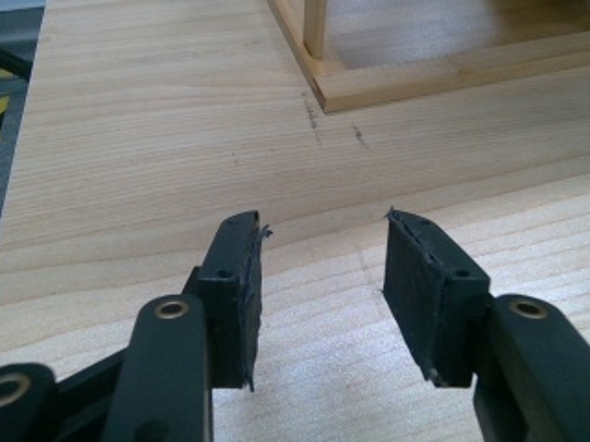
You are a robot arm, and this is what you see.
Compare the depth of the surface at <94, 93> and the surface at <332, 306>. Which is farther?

The surface at <94, 93>.

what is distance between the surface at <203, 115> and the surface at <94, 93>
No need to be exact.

About 7 cm.

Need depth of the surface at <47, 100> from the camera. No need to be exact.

About 22 cm.

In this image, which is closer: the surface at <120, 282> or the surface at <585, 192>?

The surface at <120, 282>.

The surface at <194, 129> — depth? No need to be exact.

About 21 cm.

